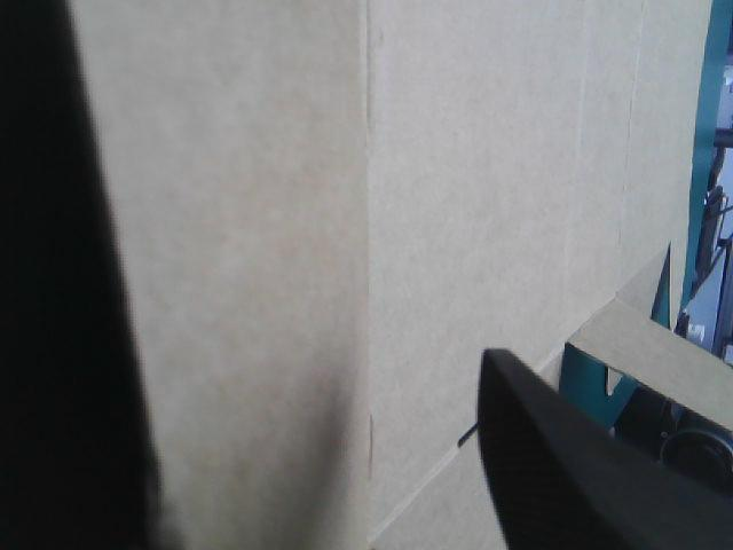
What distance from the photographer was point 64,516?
6.6 centimetres

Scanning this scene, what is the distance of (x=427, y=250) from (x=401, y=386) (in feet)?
0.147

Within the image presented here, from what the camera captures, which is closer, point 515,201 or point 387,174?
point 387,174

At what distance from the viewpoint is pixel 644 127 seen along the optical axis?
0.363 m

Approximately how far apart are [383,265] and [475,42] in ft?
0.262

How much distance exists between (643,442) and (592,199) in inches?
10.76

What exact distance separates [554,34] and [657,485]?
0.202 metres

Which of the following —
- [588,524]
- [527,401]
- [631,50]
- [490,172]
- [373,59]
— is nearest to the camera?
[588,524]

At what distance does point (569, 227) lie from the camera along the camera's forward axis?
0.287 metres

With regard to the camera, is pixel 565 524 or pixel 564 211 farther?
pixel 564 211

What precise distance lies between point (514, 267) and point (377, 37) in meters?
0.129

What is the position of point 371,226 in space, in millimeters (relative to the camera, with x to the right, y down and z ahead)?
(3, -6, 157)

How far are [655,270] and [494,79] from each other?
34.9 cm

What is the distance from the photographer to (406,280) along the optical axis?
175 millimetres

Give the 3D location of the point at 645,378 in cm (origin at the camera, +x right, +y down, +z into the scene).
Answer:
(15.9, 7.4, 32.2)

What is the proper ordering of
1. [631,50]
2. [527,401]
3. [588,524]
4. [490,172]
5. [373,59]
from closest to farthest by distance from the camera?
[588,524]
[527,401]
[373,59]
[490,172]
[631,50]

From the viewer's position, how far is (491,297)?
0.748 ft

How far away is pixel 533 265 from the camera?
258 millimetres

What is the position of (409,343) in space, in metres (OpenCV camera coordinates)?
(0.015, 0.031, 0.183)

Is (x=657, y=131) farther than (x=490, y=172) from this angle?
Yes

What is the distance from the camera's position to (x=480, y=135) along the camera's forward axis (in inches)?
7.77

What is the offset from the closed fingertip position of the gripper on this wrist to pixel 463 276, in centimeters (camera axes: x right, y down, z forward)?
(3.5, -2.1, 8.5)

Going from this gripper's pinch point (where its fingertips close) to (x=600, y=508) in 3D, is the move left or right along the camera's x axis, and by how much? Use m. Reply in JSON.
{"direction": "right", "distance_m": 0.025}

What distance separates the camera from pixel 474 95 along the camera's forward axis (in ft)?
0.620

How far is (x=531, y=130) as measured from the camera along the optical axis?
231 millimetres

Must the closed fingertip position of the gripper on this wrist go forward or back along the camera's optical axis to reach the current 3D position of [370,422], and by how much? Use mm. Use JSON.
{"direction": "forward", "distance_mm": 52}

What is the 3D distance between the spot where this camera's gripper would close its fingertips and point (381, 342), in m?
0.051
